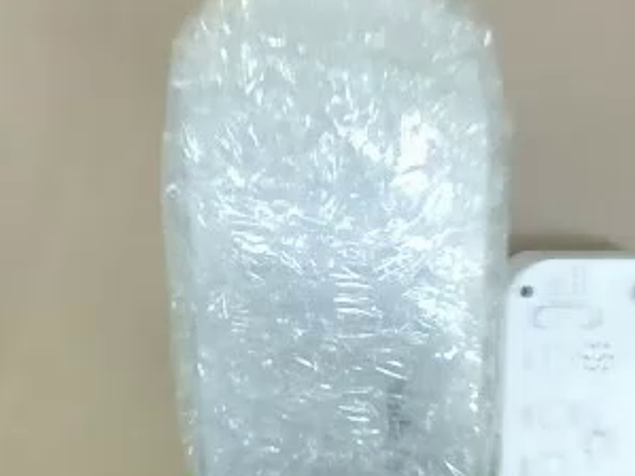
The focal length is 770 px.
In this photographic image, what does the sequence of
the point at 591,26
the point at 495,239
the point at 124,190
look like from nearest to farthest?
the point at 495,239, the point at 591,26, the point at 124,190

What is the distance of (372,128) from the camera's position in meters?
0.11

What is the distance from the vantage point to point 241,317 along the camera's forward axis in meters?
0.12

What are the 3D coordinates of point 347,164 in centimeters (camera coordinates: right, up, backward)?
(0.4, 1.1, -11.0)

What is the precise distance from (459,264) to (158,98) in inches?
9.40

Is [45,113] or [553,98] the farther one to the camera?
[45,113]

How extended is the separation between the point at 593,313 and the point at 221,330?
0.19 m

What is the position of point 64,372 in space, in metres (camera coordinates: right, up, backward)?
(-0.116, -0.061, -0.335)

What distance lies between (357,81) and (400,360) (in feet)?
0.14

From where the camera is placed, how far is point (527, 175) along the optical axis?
1.018ft

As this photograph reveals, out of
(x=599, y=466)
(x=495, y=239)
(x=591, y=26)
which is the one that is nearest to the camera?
(x=495, y=239)

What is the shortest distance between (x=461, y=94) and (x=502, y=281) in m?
0.03

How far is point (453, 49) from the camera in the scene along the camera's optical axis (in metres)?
0.11

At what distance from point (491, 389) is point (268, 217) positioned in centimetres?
4.5

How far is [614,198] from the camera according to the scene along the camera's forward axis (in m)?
0.31

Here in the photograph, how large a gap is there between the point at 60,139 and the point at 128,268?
2.61 inches

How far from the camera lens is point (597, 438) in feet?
0.88

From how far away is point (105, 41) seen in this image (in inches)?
12.81

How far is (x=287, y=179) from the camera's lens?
0.11 meters

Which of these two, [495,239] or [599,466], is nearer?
[495,239]

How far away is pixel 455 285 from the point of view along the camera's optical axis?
0.371ft

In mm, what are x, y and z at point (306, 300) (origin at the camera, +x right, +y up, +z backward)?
(-2, -9, -115)

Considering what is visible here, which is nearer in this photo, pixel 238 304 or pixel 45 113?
pixel 238 304
